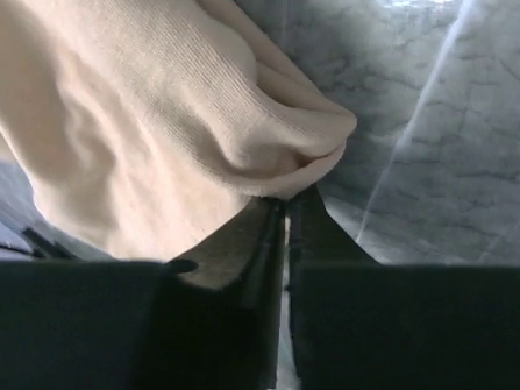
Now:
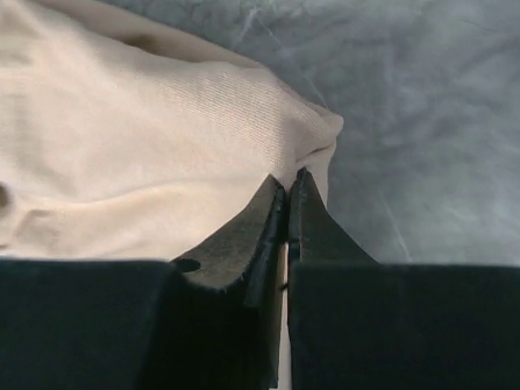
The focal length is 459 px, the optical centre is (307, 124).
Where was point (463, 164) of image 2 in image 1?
out of view
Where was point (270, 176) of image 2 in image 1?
moved
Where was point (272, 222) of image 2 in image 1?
on the gripper
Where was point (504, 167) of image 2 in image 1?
out of view
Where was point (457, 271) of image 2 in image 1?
on the gripper
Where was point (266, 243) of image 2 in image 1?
on the gripper
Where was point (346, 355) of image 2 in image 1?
on the gripper
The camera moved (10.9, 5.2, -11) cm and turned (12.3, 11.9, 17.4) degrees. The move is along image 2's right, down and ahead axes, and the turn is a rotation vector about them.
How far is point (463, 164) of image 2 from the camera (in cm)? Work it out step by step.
Match in image 1: out of view, so can't triangulate
Depth by eye ≈ 19.9 cm
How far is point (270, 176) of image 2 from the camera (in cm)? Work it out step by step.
Match in image 1: it moved, so can't triangulate
Depth by eye ≈ 13.5 cm
